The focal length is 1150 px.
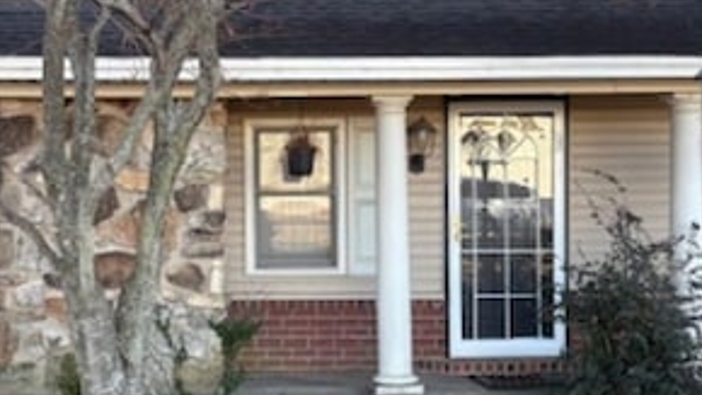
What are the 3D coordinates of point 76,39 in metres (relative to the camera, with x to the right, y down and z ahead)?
(-1.55, -0.89, 6.43)

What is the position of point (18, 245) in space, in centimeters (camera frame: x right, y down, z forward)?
(-265, 38, 901)

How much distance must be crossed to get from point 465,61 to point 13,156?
11.7 feet

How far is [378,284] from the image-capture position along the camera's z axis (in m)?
9.12

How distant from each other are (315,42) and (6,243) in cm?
294

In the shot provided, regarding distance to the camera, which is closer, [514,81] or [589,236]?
[514,81]

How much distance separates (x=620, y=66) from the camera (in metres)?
8.74

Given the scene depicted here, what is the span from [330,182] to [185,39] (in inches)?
169

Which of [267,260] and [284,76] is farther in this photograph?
[267,260]

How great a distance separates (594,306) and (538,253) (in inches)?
85.4

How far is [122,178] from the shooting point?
8.97m

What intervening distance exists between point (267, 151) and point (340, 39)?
72.8 inches

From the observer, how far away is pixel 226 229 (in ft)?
33.2

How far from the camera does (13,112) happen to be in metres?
8.91

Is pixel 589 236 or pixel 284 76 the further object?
pixel 589 236

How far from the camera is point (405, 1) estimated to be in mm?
9752

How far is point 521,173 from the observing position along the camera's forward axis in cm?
1044

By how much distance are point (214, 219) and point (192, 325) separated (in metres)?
0.88

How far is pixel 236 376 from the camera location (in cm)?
811

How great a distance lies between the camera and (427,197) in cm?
1041

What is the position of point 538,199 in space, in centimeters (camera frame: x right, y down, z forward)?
(166, 3, 1042)
